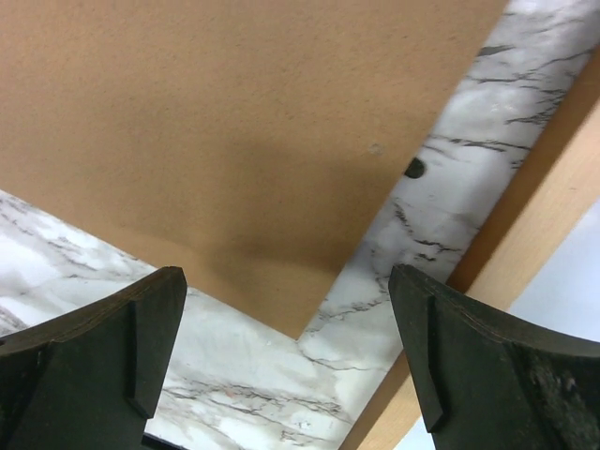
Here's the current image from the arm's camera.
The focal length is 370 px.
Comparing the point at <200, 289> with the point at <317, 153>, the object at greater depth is the point at <200, 289>.
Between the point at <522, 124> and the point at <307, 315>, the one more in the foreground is the point at <522, 124>.
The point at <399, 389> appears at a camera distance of 15.8 centimeters.
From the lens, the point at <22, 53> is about 14.2 centimeters away.
